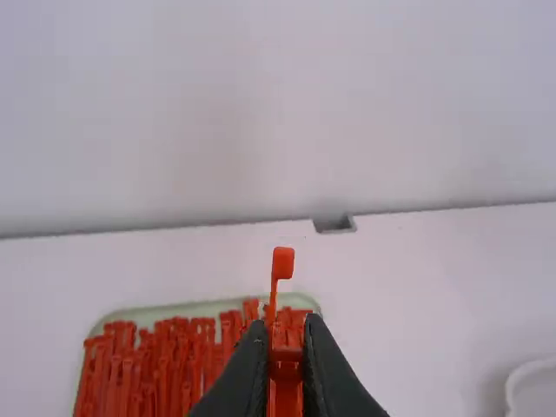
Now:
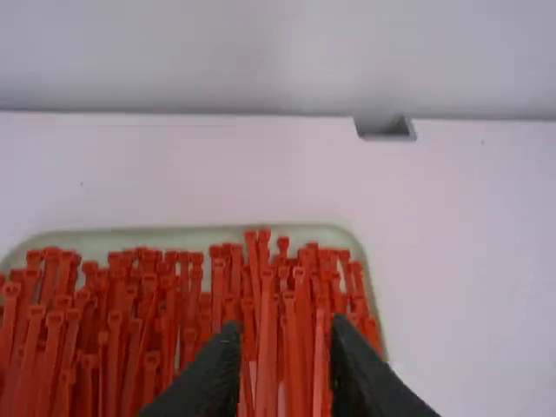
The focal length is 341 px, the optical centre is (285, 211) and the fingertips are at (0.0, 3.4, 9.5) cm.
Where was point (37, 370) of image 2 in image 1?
[118, 395]
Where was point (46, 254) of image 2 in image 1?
[115, 325]
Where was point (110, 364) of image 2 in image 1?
[162, 389]
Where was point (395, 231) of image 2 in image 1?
[344, 295]
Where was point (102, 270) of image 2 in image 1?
[151, 333]
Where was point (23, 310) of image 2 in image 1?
[107, 360]
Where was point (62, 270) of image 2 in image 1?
[127, 334]
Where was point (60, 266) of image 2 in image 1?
[125, 332]
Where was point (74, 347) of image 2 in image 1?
[139, 380]
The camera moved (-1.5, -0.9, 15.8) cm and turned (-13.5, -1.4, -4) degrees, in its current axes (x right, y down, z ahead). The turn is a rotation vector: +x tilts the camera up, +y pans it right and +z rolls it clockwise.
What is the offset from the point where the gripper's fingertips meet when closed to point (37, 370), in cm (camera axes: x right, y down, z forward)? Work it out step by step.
Match in image 1: (118, 395)
Lens distortion: small
Without the rotation = (118, 395) rotated by (13.5, 1.4, 4) degrees = (133, 290)
Disparity in x = 133 - 37 = 96 px
Pixels from centre = 133 - 285 = -152 px
Depth = (focal length × move right - pixels from centre × move ahead) / disparity = (341 × (-1.5) - (-152) × 15.8) / 96 = (-511.5 - (-2401.6)) / 96 = 1890.1 / 96 = 19.7 cm
Right of the camera ≈ -14.5 cm
Down from the camera ≈ 9.3 cm
Offset = (right, down, depth) - fingertips = (-14.5, 9.3, 19.7) - (0.0, 3.4, 9.5) = (-14.5, 5.9, 10.2) cm
Would closing now pinch that exact spot? no
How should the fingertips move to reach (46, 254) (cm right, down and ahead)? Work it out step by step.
Match in image 1: (115, 325)
Lens distortion: small
Without the rotation = (115, 325) rotated by (13.5, 1.4, 4) degrees = (128, 229)
Disparity in x = 128 - 46 = 82 px
Pixels from centre = 128 - 285 = -157 px
Depth = (focal length × move right - pixels from centre × move ahead) / disparity = (341 × (-1.5) - (-157) × 15.8) / 82 = (-511.5 - (-2480.6)) / 82 = 1969.1 / 82 = 24.0 cm
Right of the camera ≈ -17.1 cm
Down from the camera ≈ 3.1 cm
Offset = (right, down, depth) - fingertips = (-17.1, 3.1, 24.0) - (0.0, 3.4, 9.5) = (-17.1, -0.3, 14.5) cm
Would closing now pinch that exact spot? no
